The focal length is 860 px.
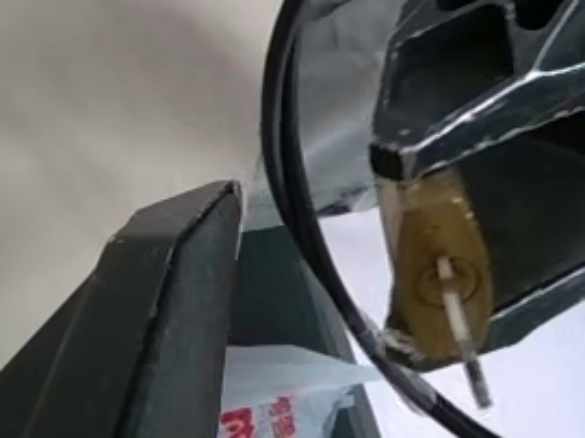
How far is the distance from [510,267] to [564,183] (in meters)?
0.028

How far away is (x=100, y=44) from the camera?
266 millimetres

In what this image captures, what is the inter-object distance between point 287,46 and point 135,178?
0.081 m

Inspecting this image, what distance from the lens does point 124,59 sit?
27.8cm

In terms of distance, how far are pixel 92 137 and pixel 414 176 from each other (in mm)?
175

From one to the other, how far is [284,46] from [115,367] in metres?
0.146

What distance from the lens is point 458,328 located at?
0.298ft

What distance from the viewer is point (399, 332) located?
95 millimetres

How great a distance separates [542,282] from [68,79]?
168 millimetres

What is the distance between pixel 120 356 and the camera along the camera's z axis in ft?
0.231

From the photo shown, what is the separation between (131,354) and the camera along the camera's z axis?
7.0 centimetres

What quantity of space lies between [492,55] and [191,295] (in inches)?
1.68

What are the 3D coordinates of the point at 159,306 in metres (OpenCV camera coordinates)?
(-0.011, 0.007, 0.075)

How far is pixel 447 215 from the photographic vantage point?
8.6 centimetres

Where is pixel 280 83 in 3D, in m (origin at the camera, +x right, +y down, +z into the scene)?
(-0.003, -0.034, 0.210)

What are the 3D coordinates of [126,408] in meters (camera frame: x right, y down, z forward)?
(-0.012, 0.014, 0.066)

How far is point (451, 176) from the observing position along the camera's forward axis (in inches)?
3.50

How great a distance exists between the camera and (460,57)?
0.096 metres
